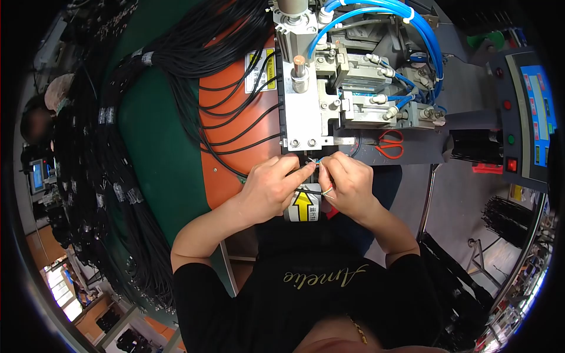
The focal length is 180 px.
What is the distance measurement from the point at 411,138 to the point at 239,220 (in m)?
0.438

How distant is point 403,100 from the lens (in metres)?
0.219

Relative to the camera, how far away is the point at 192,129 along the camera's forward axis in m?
0.303

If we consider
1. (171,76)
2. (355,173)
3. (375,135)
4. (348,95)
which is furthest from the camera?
(375,135)

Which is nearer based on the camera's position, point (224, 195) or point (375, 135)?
point (224, 195)

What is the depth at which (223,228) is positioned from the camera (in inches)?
10.05

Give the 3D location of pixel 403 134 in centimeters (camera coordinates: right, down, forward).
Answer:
(29.5, -10.0, 37.8)

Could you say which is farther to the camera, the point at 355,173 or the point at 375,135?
the point at 375,135

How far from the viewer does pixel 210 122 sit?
0.960ft

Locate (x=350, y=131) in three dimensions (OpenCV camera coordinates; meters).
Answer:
(0.153, -0.101, 0.399)

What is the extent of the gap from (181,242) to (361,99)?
0.384m

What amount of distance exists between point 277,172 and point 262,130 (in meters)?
0.095

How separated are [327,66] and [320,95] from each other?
49 mm

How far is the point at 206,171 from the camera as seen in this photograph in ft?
1.031

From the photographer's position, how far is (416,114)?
0.232 m

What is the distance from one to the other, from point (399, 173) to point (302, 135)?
20.89 inches

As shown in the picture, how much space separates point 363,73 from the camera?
0.228 metres

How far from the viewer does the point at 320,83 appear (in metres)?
0.233

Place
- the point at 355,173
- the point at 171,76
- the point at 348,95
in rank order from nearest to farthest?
the point at 348,95, the point at 355,173, the point at 171,76

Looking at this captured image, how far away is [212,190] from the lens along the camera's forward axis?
31.7 centimetres

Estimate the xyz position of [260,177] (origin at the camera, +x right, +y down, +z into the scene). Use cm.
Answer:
(-3.2, 0.4, 23.2)

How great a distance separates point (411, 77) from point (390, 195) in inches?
16.98
